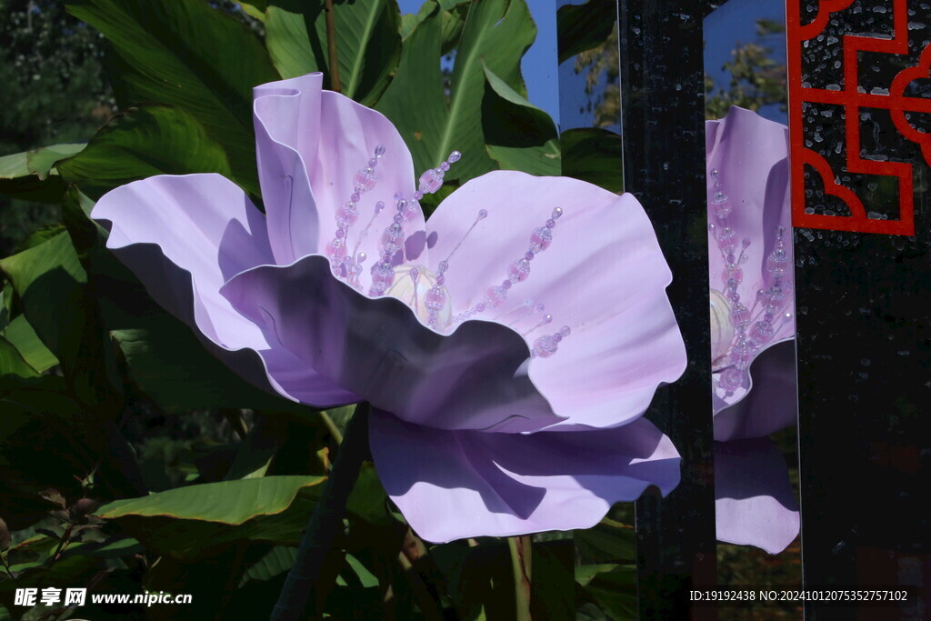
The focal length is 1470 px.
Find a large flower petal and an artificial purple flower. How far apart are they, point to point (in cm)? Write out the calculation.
Large flower petal: pixel (393, 350), depth ≈ 129.8 cm
Artificial purple flower: pixel (428, 311), depth ≈ 142.4 cm
Offset in the image plane ≈ 4.4 cm
Depth offset = 142.4 - 129.8 = 12.6 cm
Straight-line distance = √(offset in the image plane² + depth offset²) = √(4.4² + 12.6²) = 13.3 cm
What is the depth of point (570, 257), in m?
1.493
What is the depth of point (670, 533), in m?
1.623
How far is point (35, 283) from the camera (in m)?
1.496
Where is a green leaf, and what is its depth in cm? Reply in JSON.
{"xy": [218, 515], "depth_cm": 138.5}
